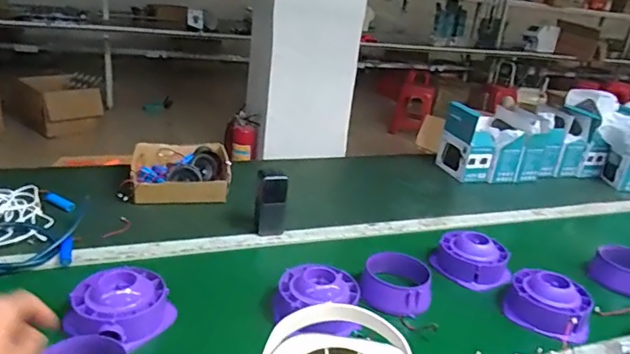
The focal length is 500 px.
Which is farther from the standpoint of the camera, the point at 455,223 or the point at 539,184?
the point at 539,184

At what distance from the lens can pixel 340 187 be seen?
135.3 cm

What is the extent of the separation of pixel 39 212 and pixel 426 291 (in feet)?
2.48

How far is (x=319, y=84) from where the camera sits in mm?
2539

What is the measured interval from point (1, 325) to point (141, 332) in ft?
1.09

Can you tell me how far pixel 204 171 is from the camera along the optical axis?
3.858 ft

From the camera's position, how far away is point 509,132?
1.36 meters

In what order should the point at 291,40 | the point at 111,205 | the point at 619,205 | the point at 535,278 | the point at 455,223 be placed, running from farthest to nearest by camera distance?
the point at 291,40
the point at 619,205
the point at 455,223
the point at 111,205
the point at 535,278

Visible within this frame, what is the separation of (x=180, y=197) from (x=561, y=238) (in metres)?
1.26

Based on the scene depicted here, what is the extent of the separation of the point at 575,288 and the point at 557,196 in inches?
30.43

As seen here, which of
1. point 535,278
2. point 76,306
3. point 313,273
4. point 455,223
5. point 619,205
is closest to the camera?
point 76,306

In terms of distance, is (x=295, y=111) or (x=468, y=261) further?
(x=295, y=111)

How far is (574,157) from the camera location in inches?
59.02

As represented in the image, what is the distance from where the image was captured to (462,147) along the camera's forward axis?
136.7cm

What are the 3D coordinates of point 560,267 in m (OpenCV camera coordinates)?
(0.820, 0.303, 1.652)

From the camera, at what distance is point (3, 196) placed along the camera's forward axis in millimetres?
993

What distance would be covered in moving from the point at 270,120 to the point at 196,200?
1568mm

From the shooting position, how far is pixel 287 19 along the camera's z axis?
243.2cm

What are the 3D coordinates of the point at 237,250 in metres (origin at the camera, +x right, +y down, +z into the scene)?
(-0.148, 0.141, 0.942)

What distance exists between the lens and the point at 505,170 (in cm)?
141.0

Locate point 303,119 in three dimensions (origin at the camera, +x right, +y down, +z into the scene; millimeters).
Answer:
(-60, -300, 2583)
